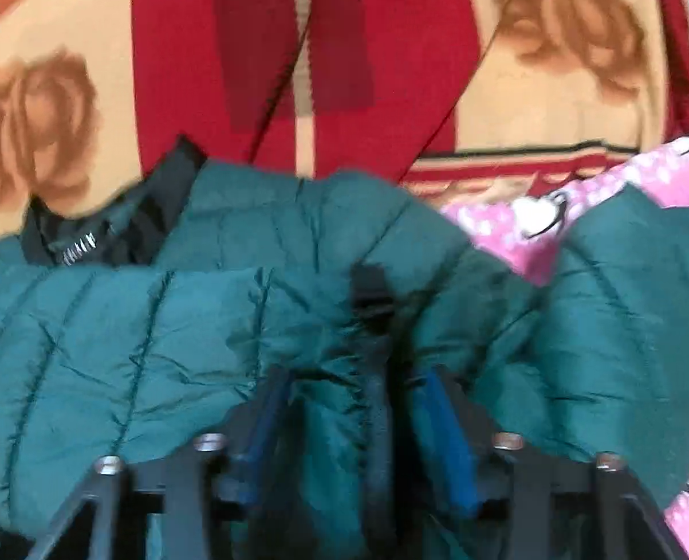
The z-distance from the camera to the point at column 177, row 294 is 6.0 in.
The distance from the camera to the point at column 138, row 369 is 5.0 in.
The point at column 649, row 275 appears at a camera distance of 4.4 in.
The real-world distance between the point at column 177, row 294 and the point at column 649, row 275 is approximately 8.5 in.
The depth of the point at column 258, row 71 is 8.1 in.
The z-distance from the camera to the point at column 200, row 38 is 7.5 in.
